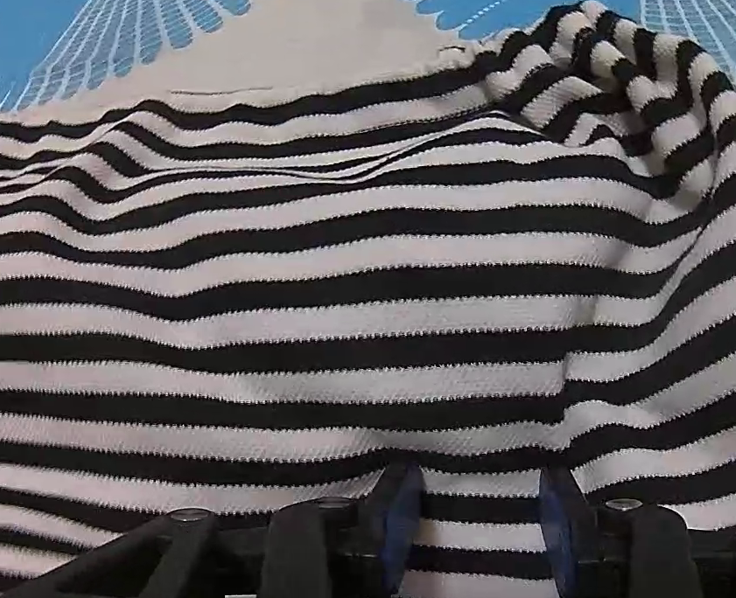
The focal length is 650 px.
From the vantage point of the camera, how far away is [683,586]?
0.211 feet

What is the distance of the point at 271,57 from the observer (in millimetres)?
299

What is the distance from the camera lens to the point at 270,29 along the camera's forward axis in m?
0.311

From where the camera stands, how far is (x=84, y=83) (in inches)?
12.43

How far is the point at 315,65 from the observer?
11.46 inches

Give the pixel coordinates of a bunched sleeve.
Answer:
[628,77]
